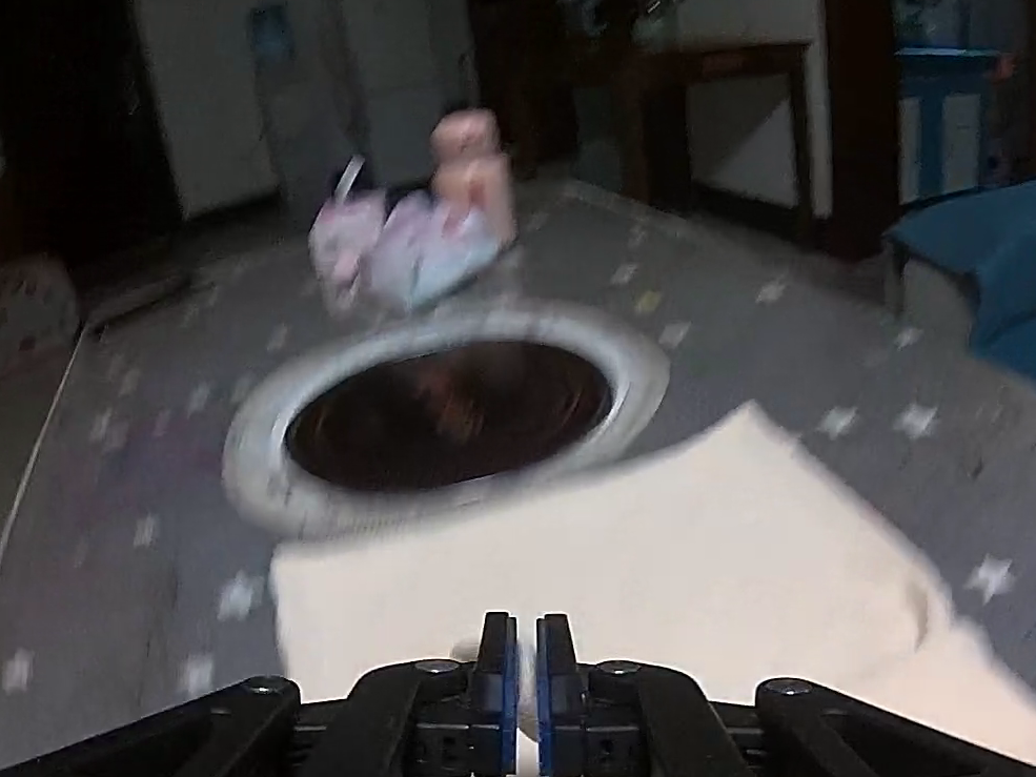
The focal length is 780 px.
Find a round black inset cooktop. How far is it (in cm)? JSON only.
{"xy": [487, 407], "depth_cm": 54.4}
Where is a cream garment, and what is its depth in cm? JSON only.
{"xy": [720, 558], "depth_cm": 35.6}
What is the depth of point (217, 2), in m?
3.89
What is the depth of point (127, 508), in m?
0.49
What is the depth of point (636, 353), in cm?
57.5
